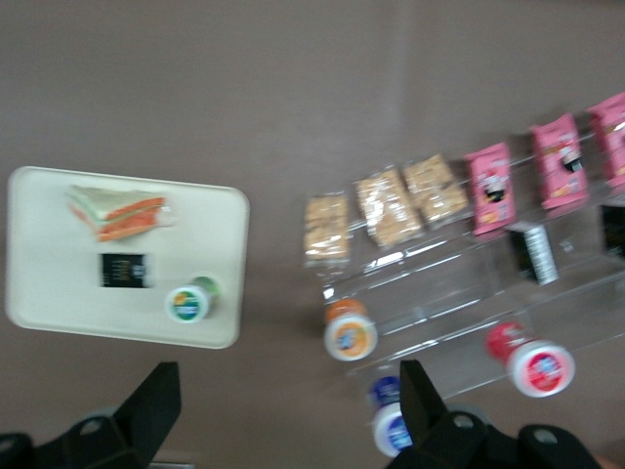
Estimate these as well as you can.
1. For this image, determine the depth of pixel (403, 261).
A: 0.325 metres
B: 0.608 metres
B
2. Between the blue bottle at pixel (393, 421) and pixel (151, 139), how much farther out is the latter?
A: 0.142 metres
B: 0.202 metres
B
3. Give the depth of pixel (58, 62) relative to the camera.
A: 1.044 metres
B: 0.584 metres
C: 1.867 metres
B
